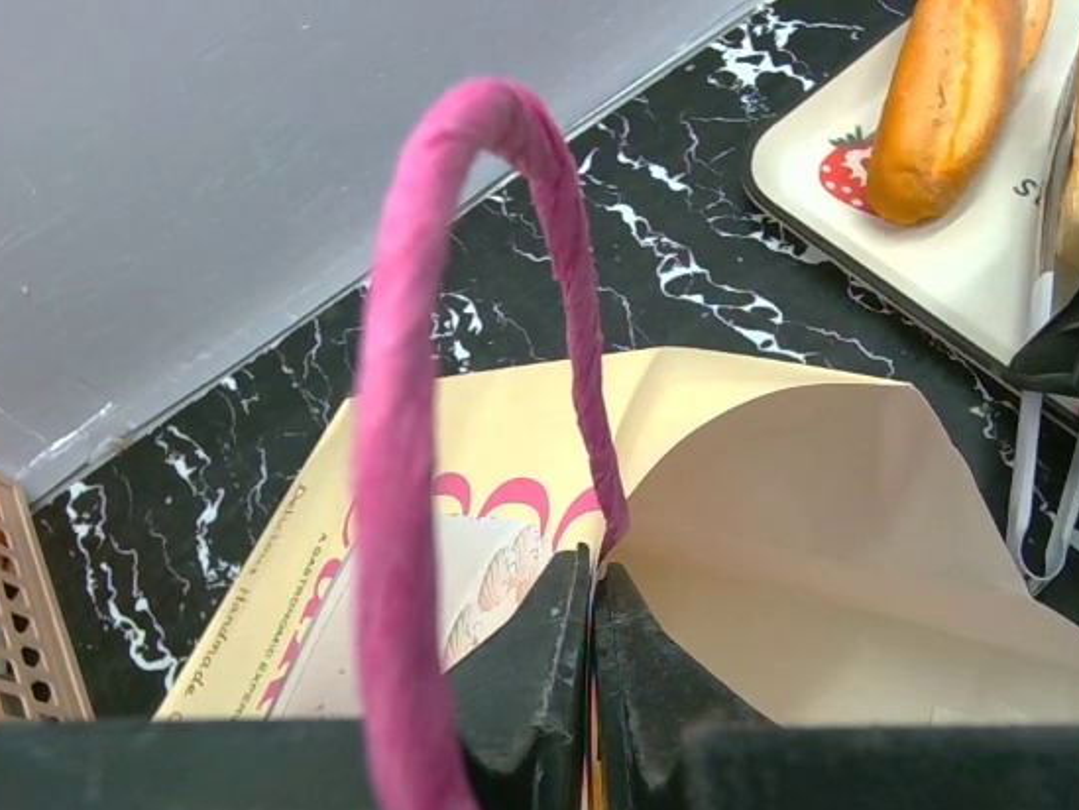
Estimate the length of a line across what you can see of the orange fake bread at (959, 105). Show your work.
True span: about 5.7 cm
Edge pixels: (891, 83), (1003, 120)
Span in the image = sqrt((1003 - 891)^2 + (120 - 83)^2) = 118 px
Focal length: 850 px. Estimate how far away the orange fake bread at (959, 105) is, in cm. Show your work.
Distance from the camera = focal length * true span / span in the image = 850 * 5.7 / 118 = 41.1 cm
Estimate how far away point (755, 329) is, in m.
0.43
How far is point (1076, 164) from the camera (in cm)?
37.1
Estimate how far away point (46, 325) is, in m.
0.45
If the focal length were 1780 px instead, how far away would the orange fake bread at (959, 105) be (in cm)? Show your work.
Distance from the camera = focal length * true span / span in the image = 1780 * 5.7 / 118 = 86.0 cm
